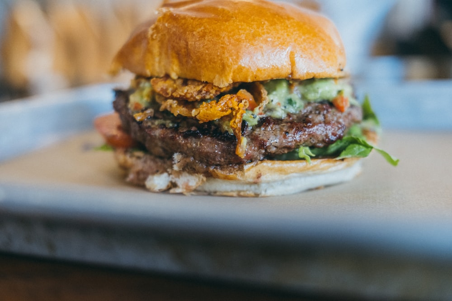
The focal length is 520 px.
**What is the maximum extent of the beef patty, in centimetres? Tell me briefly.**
Maybe 9.9 cm.

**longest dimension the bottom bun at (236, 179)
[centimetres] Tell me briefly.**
Around 10.2 cm, longest side.

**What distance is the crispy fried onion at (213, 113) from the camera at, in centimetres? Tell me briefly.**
Roughly 21.4 cm.

